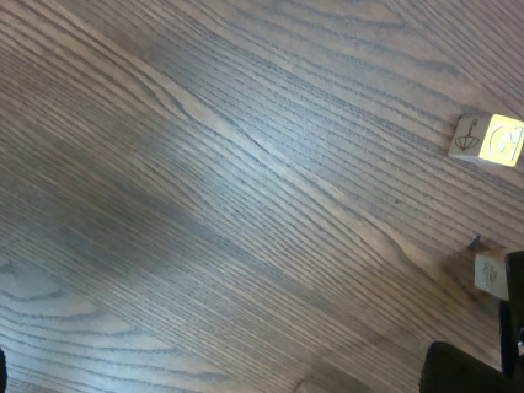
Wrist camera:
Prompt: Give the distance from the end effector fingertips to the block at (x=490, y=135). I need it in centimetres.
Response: 27.2

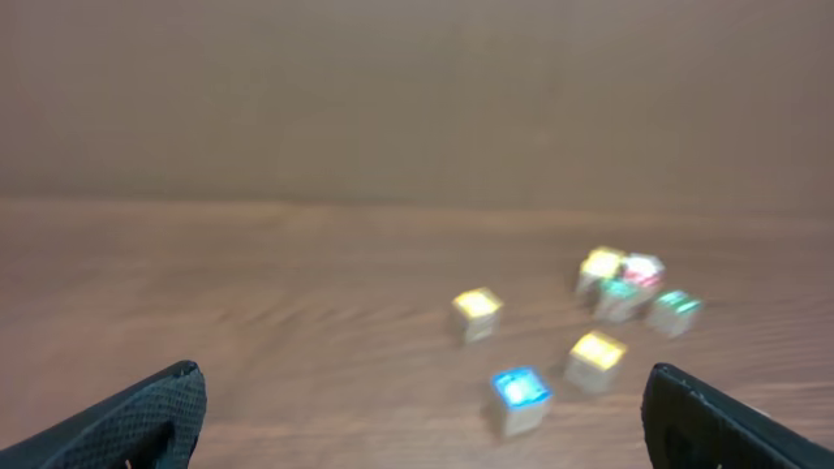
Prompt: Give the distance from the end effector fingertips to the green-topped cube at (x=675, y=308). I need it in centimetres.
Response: 40.1

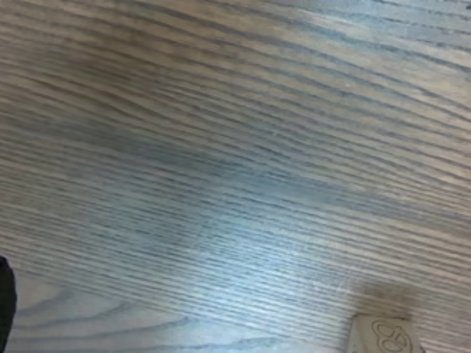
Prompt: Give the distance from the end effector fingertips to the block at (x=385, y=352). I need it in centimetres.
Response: 15.9

